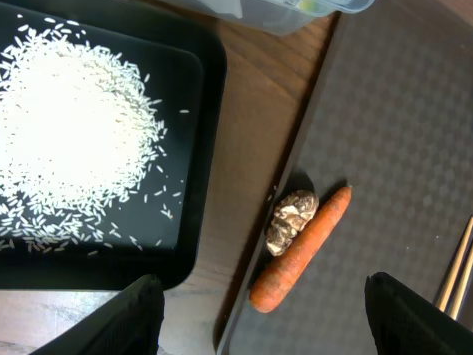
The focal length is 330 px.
On which side, left or right, of the fingers is the black tray seen at column 175, row 50? Answer: Left
What's the approach-axis offset to the black tray seen at column 175, row 50 from the fingertips? Use inches. No need to be exact. Write numbers in words. Answer: Eight inches
Tool tip moves 12 inches along its heading. Still short of the orange carrot-like stick seen at column 275, row 283 afterwards? Return a boolean. Answer: False
